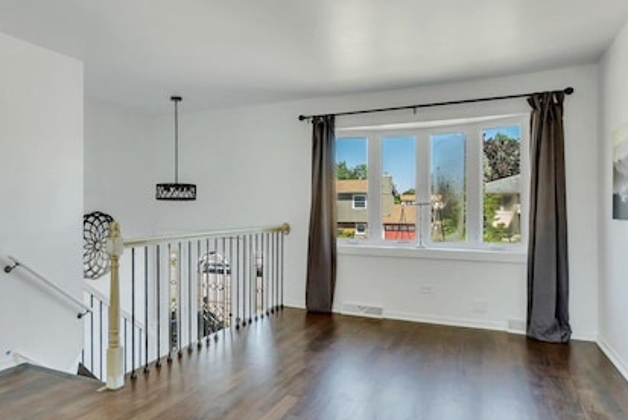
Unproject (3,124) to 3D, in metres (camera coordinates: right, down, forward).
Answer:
(-2.26, -0.62, 3.06)

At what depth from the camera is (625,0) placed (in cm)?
286

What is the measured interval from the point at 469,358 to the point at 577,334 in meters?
1.25

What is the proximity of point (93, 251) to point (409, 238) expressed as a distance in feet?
11.4

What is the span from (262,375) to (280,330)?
113 centimetres

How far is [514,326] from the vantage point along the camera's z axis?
4434 mm

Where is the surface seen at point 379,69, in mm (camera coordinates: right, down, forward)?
(560, -1247, 4061)

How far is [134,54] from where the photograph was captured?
138 inches

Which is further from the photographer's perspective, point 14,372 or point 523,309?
point 523,309

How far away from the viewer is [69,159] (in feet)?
11.8

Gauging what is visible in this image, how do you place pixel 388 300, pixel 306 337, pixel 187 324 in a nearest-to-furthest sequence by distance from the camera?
pixel 306 337 → pixel 388 300 → pixel 187 324

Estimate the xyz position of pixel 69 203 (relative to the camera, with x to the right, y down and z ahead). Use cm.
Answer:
(-207, -6, 361)

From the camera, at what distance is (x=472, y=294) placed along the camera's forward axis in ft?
15.0

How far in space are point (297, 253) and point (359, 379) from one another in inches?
86.7

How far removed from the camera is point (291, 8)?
108 inches

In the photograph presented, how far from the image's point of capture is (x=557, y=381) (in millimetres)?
3251

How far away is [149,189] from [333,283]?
2818 millimetres

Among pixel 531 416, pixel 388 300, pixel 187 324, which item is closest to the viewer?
pixel 531 416

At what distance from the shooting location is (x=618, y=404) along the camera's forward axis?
2908 millimetres

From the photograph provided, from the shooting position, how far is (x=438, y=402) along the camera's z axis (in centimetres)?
283

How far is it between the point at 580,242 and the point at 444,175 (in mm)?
1307

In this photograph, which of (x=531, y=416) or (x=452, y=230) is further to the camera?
(x=452, y=230)

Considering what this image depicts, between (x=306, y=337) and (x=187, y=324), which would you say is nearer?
(x=306, y=337)
